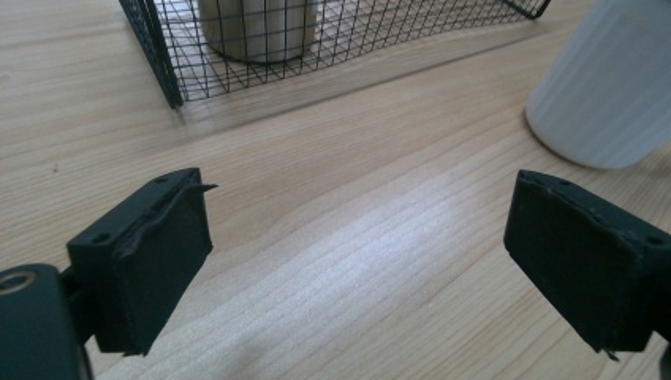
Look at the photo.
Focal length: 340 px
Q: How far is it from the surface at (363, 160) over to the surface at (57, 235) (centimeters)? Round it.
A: 16 centimeters
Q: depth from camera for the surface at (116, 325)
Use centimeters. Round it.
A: 7 centimeters
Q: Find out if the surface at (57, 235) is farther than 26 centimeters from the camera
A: no
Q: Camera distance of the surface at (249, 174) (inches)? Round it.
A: 8 inches
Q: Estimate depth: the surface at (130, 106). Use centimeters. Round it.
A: 21 centimeters
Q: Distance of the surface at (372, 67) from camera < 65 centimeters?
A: yes
